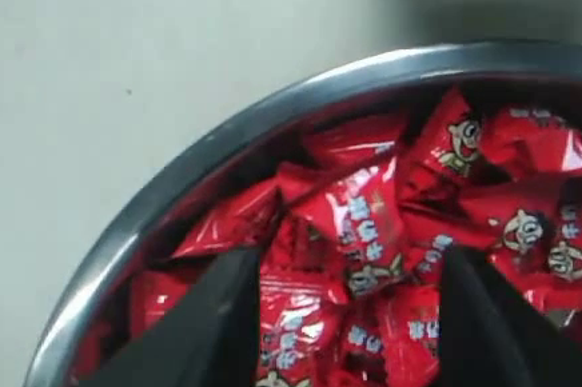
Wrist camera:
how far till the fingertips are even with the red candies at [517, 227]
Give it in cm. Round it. about 4 centimetres
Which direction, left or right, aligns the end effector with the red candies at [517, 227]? right
